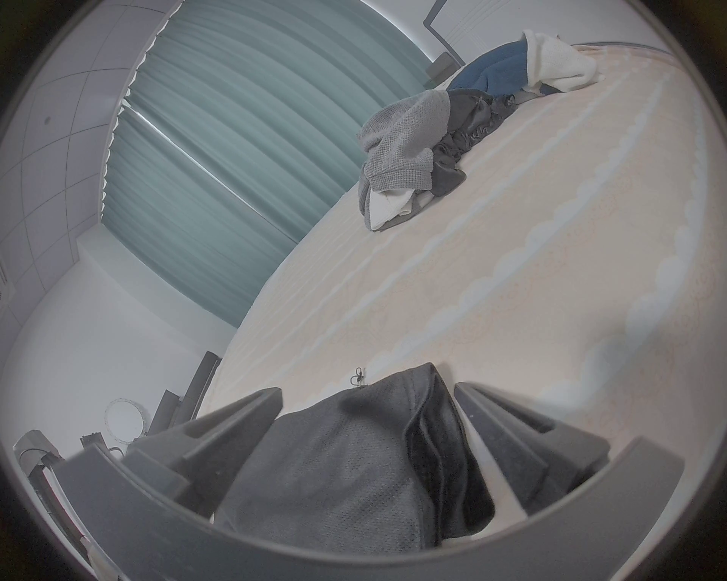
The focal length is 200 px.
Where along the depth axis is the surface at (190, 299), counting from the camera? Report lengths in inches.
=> About 78.1 in from the camera.
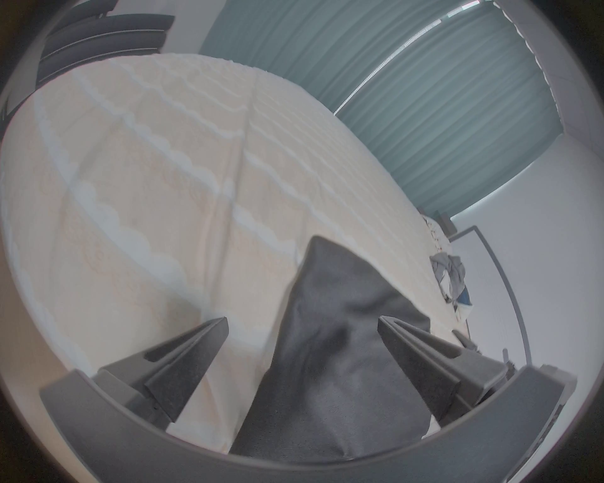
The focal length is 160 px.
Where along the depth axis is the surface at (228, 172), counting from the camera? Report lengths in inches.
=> About 5.3 in from the camera.
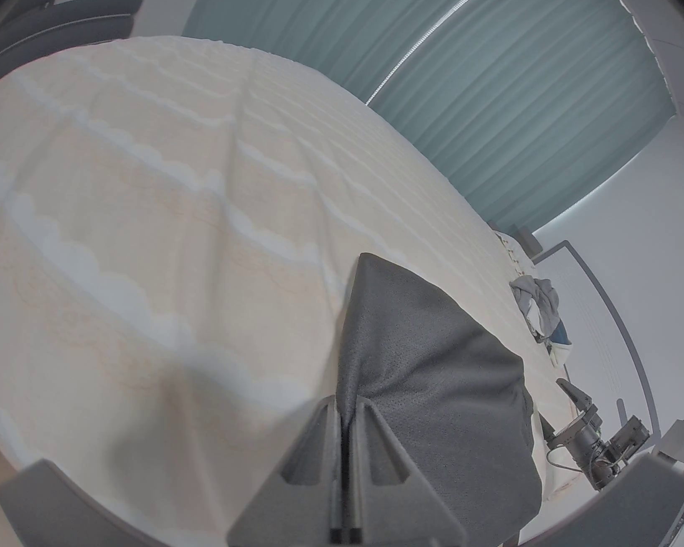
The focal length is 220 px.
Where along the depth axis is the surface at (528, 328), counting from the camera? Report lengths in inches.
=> About 20.5 in from the camera.
